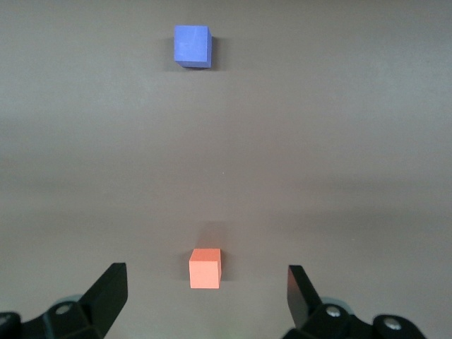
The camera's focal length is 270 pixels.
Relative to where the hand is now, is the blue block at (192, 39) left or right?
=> Hmm, left.
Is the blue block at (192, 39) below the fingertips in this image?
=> No.
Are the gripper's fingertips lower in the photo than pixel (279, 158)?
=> Yes.
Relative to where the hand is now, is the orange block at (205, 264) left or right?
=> Hmm, left.
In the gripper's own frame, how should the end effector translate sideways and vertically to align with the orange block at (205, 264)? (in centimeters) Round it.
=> It's 3cm to the left and 18cm down in the gripper's frame.
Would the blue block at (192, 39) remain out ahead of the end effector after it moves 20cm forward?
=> yes
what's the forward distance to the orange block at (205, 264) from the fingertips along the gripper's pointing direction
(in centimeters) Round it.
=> 39cm in the pointing direction.
